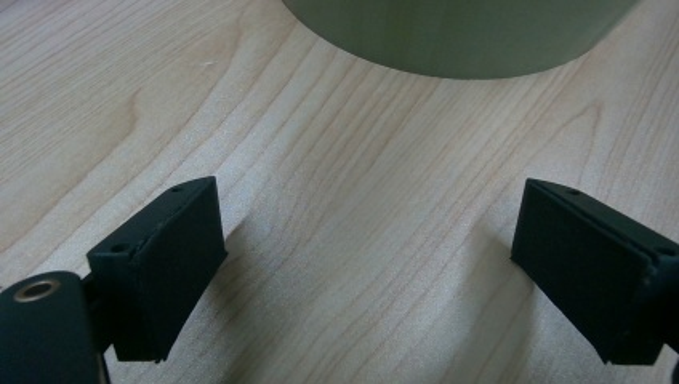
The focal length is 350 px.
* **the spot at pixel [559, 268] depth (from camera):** 0.076 metres
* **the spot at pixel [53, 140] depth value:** 0.117 metres
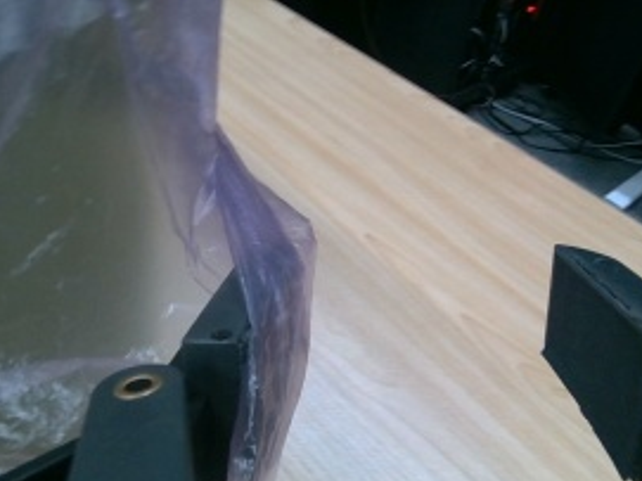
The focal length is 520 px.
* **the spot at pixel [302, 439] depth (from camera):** 0.213 metres
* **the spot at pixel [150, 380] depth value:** 0.068 metres
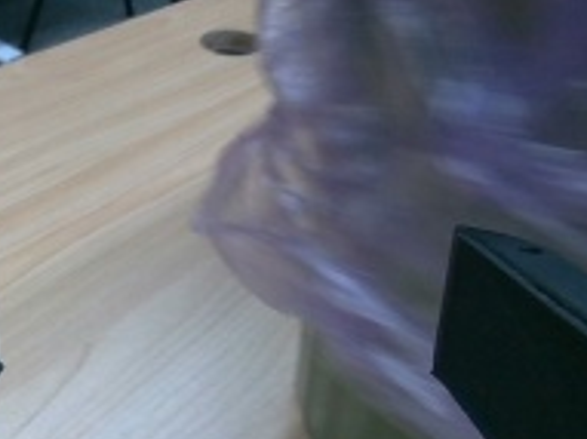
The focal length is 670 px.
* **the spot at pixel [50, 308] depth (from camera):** 0.278 metres
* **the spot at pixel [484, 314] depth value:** 0.099 metres
